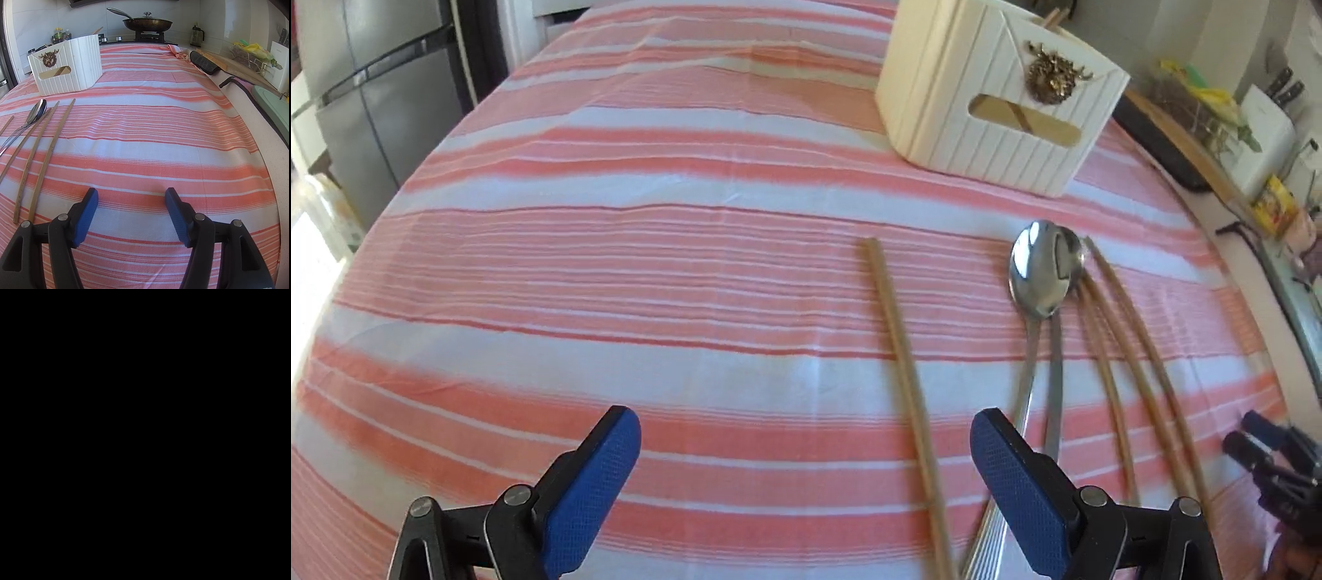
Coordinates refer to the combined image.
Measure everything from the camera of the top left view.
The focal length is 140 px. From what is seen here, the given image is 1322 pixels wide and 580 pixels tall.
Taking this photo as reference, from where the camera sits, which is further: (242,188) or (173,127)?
(173,127)

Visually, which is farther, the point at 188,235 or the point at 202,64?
the point at 202,64

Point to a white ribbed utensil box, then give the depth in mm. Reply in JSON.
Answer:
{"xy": [68, 64], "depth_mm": 216}

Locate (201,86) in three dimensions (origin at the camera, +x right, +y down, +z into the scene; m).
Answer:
(0.128, -0.128, 0.266)

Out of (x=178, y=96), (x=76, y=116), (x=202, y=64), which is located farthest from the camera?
(x=202, y=64)

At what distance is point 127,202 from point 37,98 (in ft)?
1.167

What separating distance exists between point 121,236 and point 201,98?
10.05 inches

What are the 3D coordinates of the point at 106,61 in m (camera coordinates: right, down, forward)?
(-0.134, -0.319, 0.437)

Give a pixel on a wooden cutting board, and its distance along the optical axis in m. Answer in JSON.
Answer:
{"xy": [215, 58], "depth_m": 0.279}

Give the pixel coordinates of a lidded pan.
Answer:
[148,22]

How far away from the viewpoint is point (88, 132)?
0.565 ft

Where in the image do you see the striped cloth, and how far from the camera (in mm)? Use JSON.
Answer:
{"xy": [155, 133], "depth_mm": 175}

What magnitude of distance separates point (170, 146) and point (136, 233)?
0.104 m

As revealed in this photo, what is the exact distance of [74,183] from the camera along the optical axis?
0.402 ft

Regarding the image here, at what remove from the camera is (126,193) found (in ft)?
0.394

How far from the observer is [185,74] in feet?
1.056

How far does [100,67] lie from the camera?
1.022 feet

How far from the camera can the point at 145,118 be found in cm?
19.6

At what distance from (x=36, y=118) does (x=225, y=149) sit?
0.312 metres

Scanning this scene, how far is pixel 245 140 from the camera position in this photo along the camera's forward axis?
166 mm

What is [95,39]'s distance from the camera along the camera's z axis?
24.1cm
